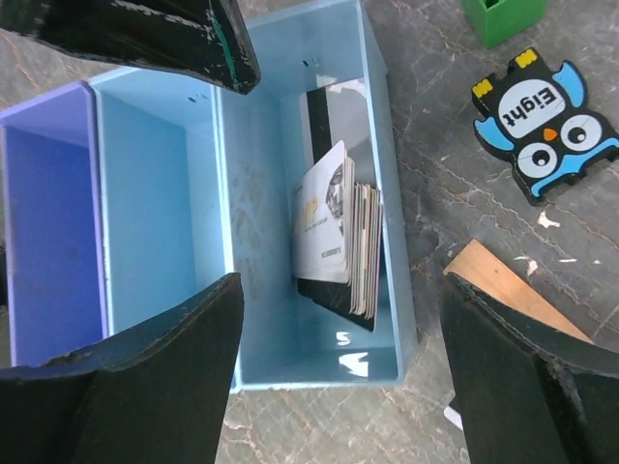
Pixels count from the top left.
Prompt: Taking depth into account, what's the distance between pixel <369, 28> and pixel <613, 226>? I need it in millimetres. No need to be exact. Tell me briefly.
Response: Straight line: 155 millimetres.

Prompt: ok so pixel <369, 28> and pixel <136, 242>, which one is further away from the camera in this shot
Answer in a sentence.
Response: Pixel <136, 242> is further away.

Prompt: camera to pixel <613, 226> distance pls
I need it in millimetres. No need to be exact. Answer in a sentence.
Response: That's 195 millimetres.

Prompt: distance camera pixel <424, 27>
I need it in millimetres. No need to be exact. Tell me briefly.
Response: Maybe 240 millimetres.

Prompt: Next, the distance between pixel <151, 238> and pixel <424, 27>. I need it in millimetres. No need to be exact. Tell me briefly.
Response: Approximately 199 millimetres.

